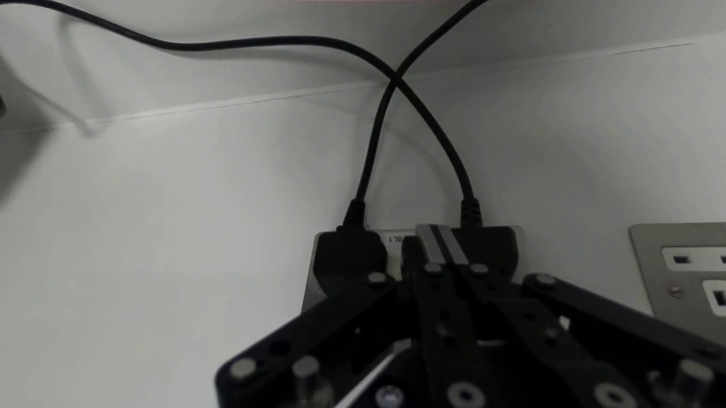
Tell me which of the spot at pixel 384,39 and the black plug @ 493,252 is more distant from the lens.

My answer is the spot at pixel 384,39.

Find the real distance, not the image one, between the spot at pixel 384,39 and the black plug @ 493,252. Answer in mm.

205mm

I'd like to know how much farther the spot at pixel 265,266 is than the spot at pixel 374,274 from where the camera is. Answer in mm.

By about 169mm.

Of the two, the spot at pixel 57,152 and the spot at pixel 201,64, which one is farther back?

It's the spot at pixel 57,152.

